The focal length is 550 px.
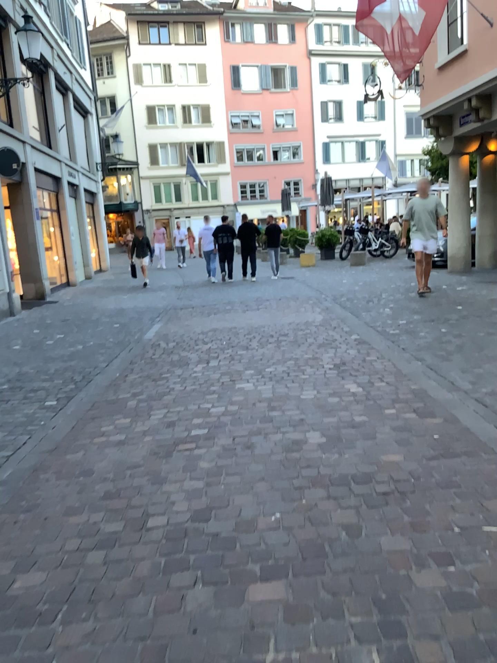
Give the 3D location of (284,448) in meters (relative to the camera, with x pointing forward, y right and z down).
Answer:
(3.12, 0.21, 0.70)

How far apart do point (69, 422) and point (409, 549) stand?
270 cm

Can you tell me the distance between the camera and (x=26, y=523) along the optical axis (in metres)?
2.59

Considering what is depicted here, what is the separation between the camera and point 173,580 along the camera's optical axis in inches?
78.8

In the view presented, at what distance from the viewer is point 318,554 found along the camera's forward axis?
2082 mm

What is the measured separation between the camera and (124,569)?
6.88ft

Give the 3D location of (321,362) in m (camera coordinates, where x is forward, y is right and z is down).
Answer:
(4.92, 0.66, 0.34)

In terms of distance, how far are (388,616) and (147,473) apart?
5.18 feet

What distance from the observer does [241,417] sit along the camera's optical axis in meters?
3.70

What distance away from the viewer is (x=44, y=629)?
1798 millimetres

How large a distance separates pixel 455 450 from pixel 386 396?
0.99 metres

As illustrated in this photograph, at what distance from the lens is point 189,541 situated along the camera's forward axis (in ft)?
7.39

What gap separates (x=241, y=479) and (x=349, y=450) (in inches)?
25.2

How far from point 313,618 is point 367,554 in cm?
40

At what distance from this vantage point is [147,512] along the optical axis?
2.53 meters

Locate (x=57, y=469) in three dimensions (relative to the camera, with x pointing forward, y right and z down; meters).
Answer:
(3.19, -1.10, 0.84)

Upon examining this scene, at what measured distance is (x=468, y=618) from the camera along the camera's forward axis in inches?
66.5
